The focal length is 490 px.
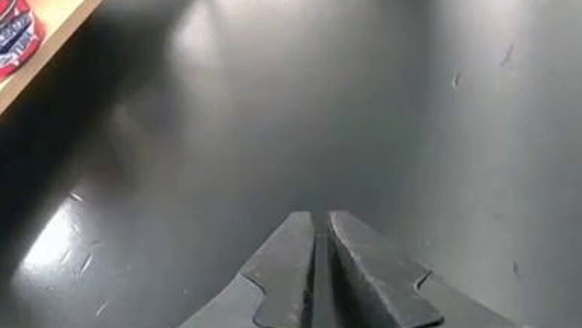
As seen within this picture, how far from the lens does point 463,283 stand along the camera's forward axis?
0.208m

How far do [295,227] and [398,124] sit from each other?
0.186m

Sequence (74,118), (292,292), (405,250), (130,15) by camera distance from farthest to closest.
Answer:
(130,15) → (74,118) → (405,250) → (292,292)

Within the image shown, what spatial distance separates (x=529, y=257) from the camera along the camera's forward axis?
20.9 centimetres

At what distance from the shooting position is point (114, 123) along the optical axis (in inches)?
12.92

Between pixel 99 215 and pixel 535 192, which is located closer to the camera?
pixel 535 192

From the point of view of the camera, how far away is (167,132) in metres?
0.310

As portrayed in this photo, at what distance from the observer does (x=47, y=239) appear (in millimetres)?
277

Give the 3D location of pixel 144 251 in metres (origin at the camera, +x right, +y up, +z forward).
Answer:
(-0.077, -0.046, 0.257)

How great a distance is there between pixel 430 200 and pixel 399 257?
16.2 centimetres

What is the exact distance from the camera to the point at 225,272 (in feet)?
0.780

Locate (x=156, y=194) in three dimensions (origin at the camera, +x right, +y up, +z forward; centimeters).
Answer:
(-7.7, -1.7, 27.9)

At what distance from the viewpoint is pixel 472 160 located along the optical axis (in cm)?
24.4

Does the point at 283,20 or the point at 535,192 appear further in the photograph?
the point at 283,20

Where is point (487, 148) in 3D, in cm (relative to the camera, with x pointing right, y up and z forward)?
(9.8, 0.8, 24.7)

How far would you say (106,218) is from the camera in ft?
0.909

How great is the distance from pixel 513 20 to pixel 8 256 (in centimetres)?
33.1

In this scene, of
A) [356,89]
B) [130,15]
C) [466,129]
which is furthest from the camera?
[130,15]

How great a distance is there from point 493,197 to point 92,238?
210 millimetres

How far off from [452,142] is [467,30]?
9.1 centimetres

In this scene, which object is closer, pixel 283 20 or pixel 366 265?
pixel 366 265

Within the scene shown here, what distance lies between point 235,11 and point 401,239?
0.234 metres

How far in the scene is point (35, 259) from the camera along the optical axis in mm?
270
